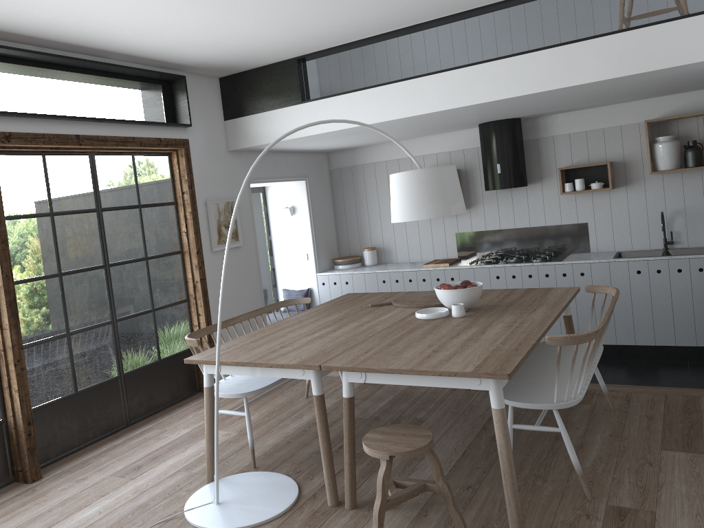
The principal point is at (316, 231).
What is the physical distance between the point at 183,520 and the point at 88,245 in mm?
2216

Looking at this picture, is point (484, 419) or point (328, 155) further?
point (328, 155)

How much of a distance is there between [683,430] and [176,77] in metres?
4.49

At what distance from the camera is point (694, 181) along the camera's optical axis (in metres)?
5.49

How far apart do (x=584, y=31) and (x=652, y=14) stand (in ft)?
1.37

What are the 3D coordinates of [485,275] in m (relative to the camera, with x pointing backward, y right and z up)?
(-5.98, 1.66, -0.43)

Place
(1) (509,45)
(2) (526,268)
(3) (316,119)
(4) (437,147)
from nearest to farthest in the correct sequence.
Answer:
(1) (509,45) → (3) (316,119) → (2) (526,268) → (4) (437,147)

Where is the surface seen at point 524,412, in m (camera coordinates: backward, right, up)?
(-4.08, 1.40, -1.21)

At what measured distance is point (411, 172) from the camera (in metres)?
3.49

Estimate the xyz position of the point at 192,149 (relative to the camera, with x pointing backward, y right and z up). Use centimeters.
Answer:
(-539, -110, 73)

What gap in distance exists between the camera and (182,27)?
4.12 m

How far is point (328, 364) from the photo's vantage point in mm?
3053

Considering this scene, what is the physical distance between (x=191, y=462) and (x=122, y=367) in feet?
3.81

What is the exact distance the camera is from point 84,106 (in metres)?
4.58

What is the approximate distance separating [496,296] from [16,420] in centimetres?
331

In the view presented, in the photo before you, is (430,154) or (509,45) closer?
(509,45)

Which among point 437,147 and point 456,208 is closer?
point 456,208

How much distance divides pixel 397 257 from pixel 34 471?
4.38m

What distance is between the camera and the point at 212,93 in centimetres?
567

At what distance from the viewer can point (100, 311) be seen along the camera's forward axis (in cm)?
459

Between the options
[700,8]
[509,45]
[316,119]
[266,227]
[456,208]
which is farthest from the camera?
[266,227]

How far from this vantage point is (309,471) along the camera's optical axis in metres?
3.57

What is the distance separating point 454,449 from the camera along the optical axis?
3625 mm
